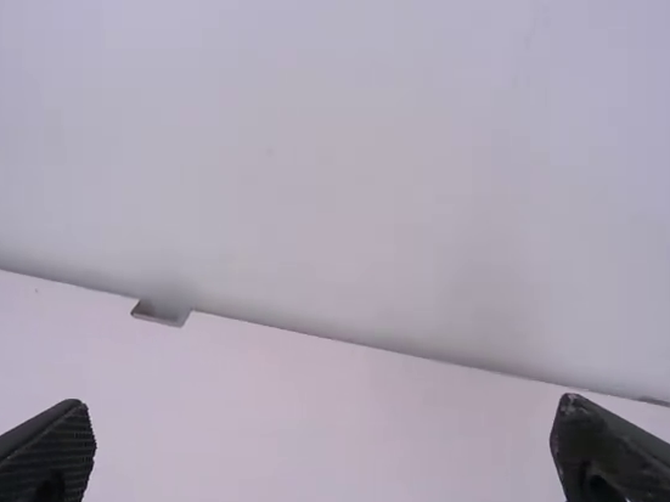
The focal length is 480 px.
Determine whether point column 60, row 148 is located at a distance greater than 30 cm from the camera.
yes
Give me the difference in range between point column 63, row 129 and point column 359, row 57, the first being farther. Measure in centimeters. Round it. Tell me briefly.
8 cm more distance.
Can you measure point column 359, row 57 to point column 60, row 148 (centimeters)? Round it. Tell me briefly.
About 34 cm apart.
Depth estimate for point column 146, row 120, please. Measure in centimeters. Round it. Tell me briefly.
47 cm, roughly.
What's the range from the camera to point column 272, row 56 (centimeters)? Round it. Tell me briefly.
About 42 cm from the camera.
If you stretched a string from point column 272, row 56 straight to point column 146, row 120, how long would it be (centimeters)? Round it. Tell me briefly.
Best guess: 15 cm.
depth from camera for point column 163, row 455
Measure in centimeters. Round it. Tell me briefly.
It's about 41 cm away.
